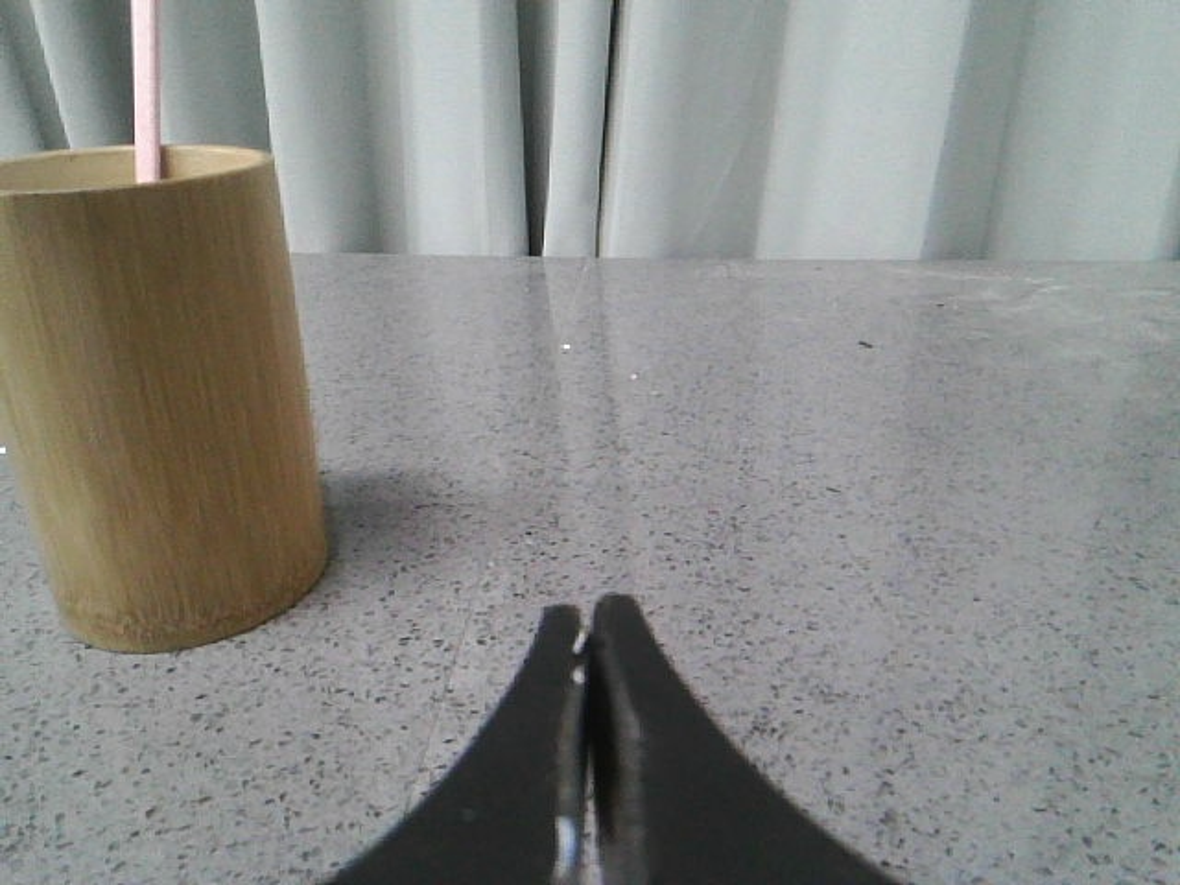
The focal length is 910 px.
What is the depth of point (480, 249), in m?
0.679
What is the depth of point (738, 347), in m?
0.491
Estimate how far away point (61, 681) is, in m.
0.247
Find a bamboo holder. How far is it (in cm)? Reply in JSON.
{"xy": [157, 415], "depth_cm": 23.0}
